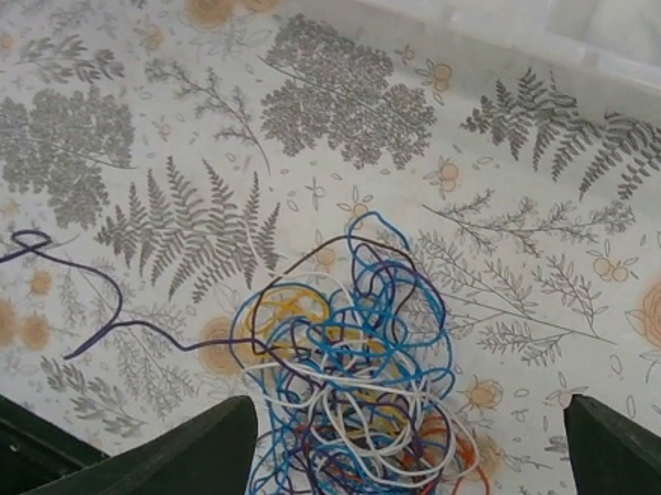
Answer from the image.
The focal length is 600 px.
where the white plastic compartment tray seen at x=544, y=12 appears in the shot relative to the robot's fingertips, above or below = above
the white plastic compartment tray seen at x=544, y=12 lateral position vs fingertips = right: 2 inches
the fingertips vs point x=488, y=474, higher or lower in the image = higher
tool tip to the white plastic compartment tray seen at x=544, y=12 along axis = 8 inches
